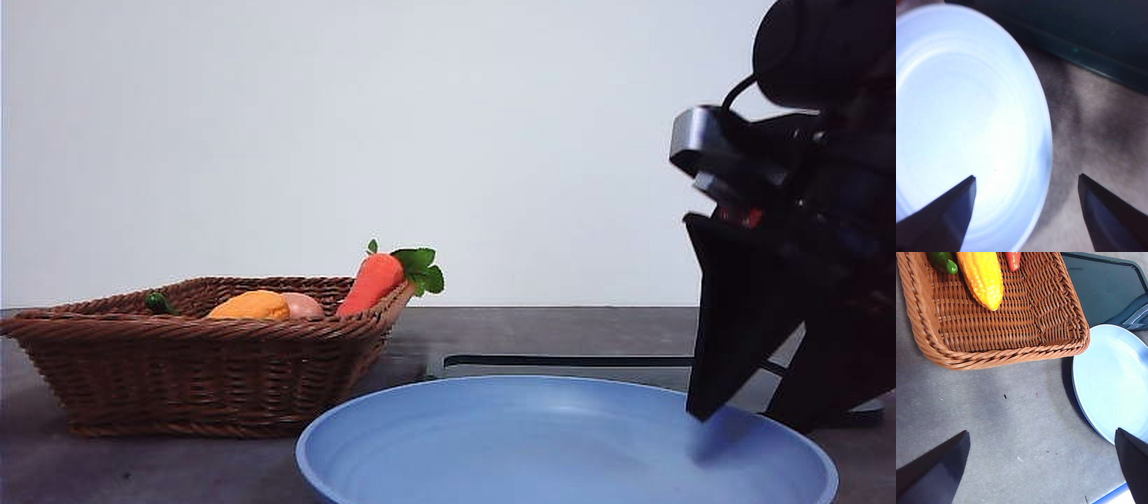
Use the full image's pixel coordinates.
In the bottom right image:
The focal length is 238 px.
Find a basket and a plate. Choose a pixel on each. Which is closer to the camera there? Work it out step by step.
Basket: pixel (1002, 355), depth ≈ 22.9 cm
Plate: pixel (1123, 384), depth ≈ 39.8 cm
Compare the depths: 22.9 < 39.8
Closer to the camera: basket
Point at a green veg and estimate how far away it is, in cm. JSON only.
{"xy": [942, 260], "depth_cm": 25.7}
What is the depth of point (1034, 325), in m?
0.332
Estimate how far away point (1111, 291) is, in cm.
46.5
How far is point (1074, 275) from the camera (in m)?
0.425
